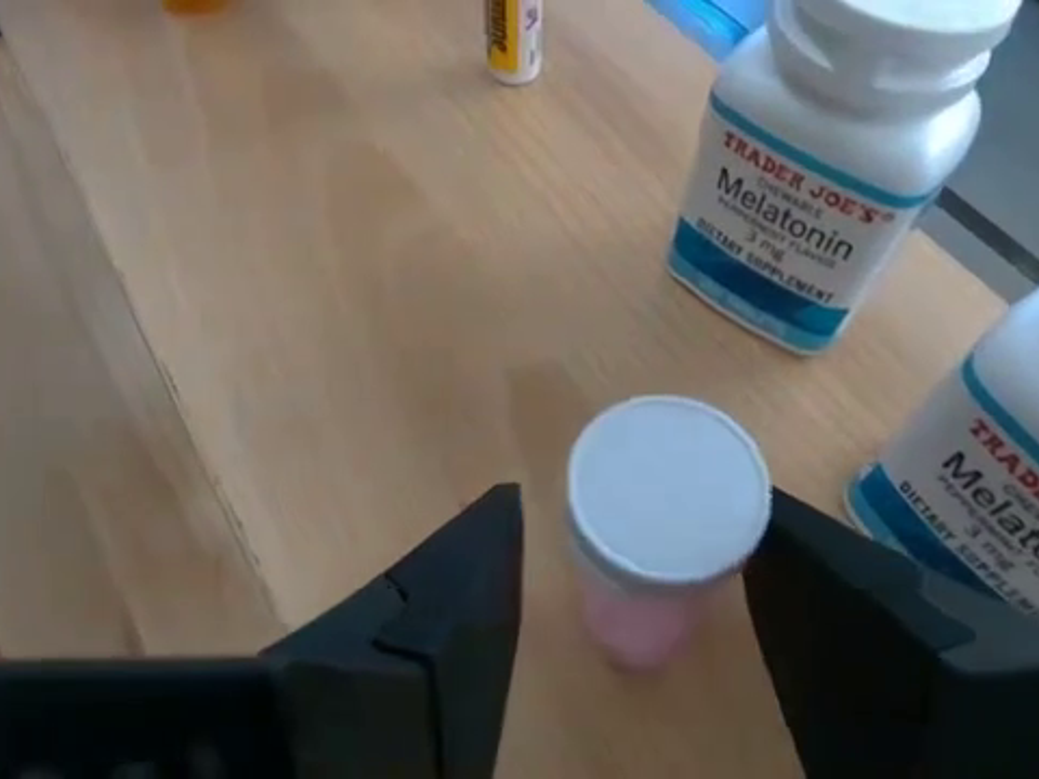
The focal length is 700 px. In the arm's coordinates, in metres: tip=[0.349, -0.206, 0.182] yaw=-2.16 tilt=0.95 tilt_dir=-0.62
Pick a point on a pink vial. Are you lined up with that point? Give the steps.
Pink vial: pixel (667, 520)
Spot straight below the gripper: (642, 507)
Error right in the image ≈ 0.001 m
Error up in the image ≈ -0.010 m
Image right, in the arm's axes = (cos(yaw), sin(yaw)) = (cos(-2.16), sin(-2.16)) = (-0.556, -0.831)
Image up, in the arm's axes = (-sin(yaw), cos(yaw)) = (0.831, -0.556)
Move = error right * image right + error up * image up = 0.001 * (-0.556, -0.831) + (-0.010) * (0.831, -0.556) = (-0.009, 0.005) m
Target = tip + move = (0.349, -0.206) + (-0.009, 0.005) = (0.340, -0.201) m
Distance to move = sqrt((-0.009)^2 + 0.005^2) = 0.010 m
Lined up (within 0.02 m)? 0.010 < 0.02, so yes
